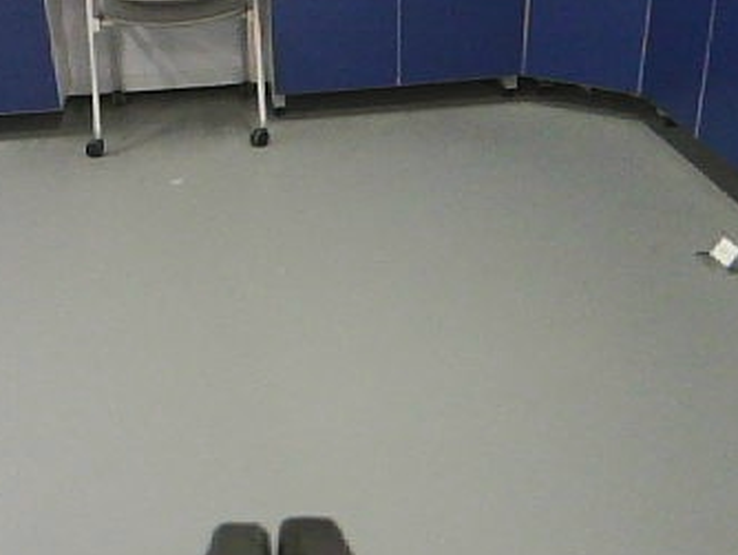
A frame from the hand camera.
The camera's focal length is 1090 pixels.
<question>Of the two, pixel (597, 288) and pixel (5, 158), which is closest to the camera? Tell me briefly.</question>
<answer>Pixel (597, 288) is in front.</answer>
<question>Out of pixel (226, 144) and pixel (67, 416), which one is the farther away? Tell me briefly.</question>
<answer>That would be pixel (226, 144).</answer>
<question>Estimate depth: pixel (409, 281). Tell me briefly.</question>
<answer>Roughly 2.35 meters from the viewpoint.</answer>
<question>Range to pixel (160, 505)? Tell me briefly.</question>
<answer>It's 1.66 meters away.</answer>
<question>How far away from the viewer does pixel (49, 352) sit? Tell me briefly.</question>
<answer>It's roughly 2.09 meters from the lens.</answer>
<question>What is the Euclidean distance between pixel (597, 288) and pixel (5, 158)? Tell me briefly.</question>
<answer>Looks like 1.76 meters.</answer>
